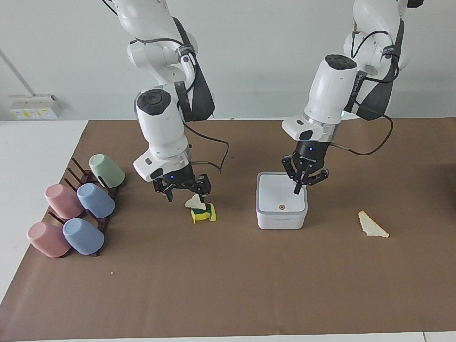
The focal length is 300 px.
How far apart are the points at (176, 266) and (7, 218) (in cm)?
57.5
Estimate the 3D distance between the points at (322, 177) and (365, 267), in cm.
32.8
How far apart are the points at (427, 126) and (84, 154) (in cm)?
133.4
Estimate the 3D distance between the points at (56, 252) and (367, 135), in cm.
111.4
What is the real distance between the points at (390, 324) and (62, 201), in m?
0.984
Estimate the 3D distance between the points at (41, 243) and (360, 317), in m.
0.878
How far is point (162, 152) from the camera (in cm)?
67.7
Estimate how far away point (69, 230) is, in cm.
80.7
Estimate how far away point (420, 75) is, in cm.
185.7
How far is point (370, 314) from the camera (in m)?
0.813
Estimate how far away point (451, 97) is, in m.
2.020
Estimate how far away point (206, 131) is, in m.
1.208
